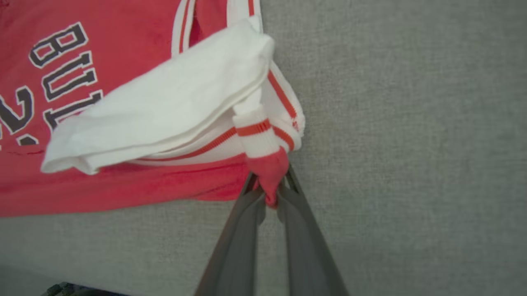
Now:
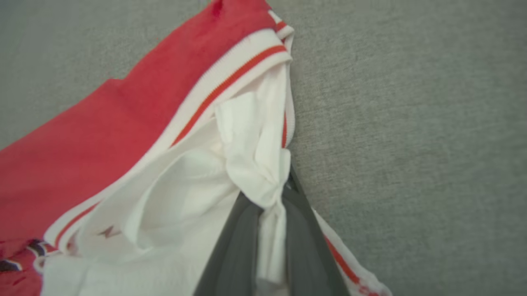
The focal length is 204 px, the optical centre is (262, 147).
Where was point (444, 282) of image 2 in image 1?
[390, 187]
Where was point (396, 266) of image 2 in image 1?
[354, 172]
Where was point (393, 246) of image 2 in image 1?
[354, 157]
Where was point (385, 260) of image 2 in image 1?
[346, 166]
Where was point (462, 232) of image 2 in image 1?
[411, 151]
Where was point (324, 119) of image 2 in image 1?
[316, 54]
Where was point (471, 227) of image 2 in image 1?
[419, 148]
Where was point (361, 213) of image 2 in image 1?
[333, 130]
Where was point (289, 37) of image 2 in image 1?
out of view
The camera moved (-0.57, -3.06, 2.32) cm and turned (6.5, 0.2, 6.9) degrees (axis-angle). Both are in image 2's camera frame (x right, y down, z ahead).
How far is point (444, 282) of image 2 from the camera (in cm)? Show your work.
Match in image 1: (390, 187)
Lens distortion: too large to triangulate
Depth by eye ≈ 7.8 cm
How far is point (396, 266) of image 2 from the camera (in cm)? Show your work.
Match in image 1: (354, 172)
Lens distortion: small
Corrected for the turn = (354, 172) rotated by (-6.5, -0.2, -6.9) degrees = (359, 184)
Shift in y = 184 - 266 = -82 px
Pixels from centre = 184 - 147 = 37 px
Depth = (focal length · move down - pixels from centre · move ahead) / shift = (204 · (-3.06) - 37 · 2.32) / (-82) = (-624.24 - 85.84) / (-82) = -710.08 / (-82) = 8.7 cm
